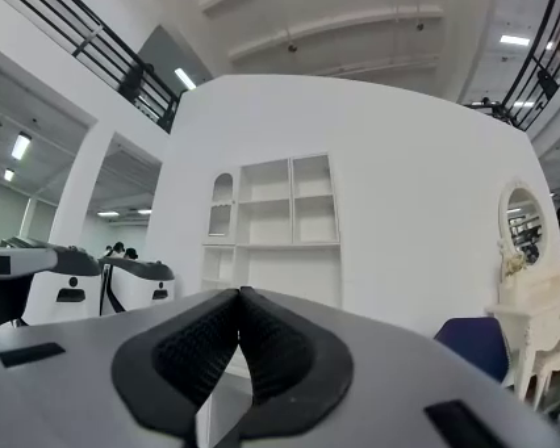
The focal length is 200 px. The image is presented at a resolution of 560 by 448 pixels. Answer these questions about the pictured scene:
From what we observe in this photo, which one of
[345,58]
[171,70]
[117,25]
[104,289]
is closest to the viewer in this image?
[104,289]

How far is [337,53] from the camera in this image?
3911 millimetres

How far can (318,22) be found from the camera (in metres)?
3.23

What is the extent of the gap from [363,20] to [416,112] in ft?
13.11

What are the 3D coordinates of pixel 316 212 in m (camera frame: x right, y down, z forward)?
(0.272, -0.085, 1.506)

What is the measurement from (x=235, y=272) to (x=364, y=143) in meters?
1.39

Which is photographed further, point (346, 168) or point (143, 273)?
point (346, 168)

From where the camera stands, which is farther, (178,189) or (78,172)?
(178,189)

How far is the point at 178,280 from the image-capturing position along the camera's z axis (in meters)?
1.67

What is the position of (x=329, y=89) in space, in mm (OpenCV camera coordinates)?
(545, -1306, 1716)

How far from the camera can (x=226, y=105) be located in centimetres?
206.2

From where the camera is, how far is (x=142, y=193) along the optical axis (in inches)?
143.42

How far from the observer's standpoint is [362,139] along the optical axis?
151.1 centimetres

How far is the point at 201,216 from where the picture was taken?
1750 millimetres

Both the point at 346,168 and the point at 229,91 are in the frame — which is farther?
the point at 229,91

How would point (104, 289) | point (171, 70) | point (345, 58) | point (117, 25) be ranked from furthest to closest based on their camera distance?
point (345, 58), point (171, 70), point (117, 25), point (104, 289)

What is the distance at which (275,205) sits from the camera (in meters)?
1.47

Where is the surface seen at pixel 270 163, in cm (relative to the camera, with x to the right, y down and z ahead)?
(-6.7, -45.9, 146.5)

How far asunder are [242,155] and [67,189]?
168.4 centimetres

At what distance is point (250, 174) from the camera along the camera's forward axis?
1.61 m

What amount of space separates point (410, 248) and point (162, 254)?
211.5 centimetres

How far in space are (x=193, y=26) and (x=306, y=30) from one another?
2575 millimetres

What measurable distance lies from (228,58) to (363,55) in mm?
3566
